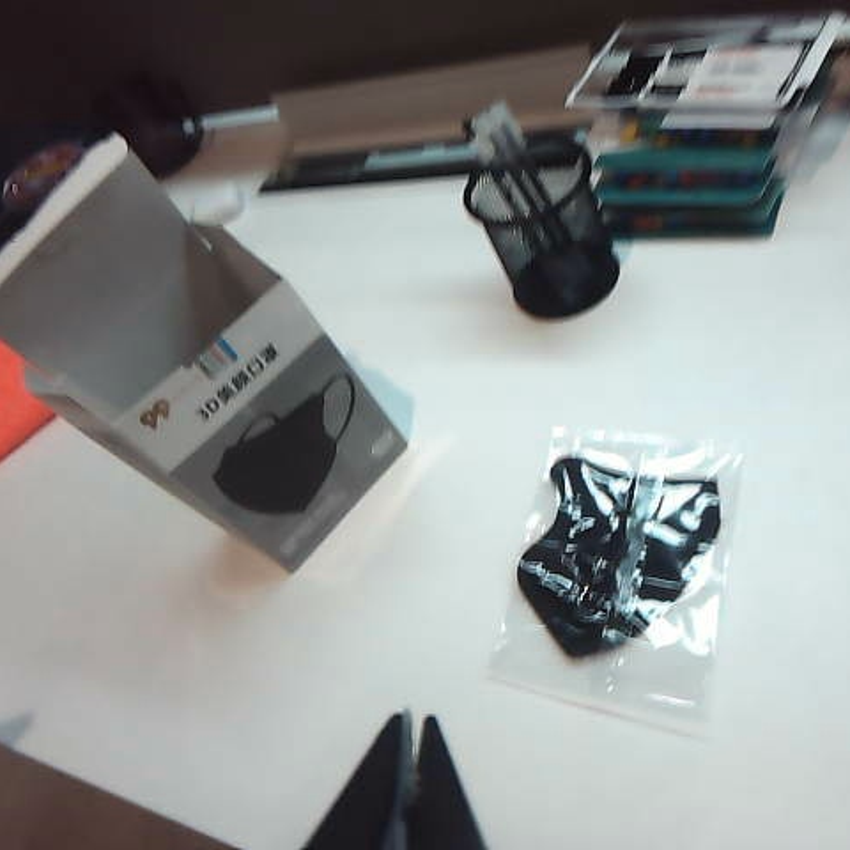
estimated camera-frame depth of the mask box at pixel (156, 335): 49 centimetres
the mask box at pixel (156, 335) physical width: 13 centimetres
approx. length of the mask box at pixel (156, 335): 25 centimetres
